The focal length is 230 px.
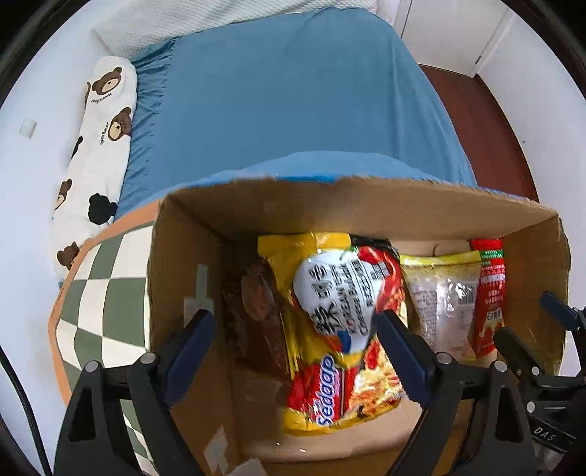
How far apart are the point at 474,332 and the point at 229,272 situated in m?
0.259

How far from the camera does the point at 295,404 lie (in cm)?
14.7

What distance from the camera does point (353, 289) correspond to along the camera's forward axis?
0.525ft

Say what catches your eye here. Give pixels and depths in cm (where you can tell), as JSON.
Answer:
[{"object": "pale yellow packet", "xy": [443, 300], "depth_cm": 16.0}, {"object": "red sauce packet", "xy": [488, 293]}, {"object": "yellow noodle packet", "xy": [341, 330], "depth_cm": 14.4}, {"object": "brown biscuit packet", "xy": [260, 311], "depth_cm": 15.9}, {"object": "bear-print pillow", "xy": [95, 147]}, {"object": "blue sheet", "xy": [285, 110], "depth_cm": 58.6}]

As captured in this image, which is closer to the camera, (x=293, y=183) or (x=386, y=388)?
(x=293, y=183)

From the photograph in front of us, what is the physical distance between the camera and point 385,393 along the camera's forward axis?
14.9cm

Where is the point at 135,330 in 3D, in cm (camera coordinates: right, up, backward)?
(-17.0, -8.7, -18.4)

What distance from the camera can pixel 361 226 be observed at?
158mm

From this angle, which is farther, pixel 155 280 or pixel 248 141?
pixel 248 141

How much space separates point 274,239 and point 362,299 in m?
0.078

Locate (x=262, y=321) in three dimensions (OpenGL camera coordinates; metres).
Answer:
(-0.024, -0.054, -0.159)

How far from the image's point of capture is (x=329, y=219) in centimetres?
14.5

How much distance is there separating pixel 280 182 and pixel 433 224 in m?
0.126

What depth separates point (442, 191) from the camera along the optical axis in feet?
0.336

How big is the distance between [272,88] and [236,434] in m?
0.836

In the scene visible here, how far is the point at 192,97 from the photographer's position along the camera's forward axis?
627mm

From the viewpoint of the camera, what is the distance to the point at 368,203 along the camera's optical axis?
0.396 feet

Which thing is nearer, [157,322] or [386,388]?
[157,322]
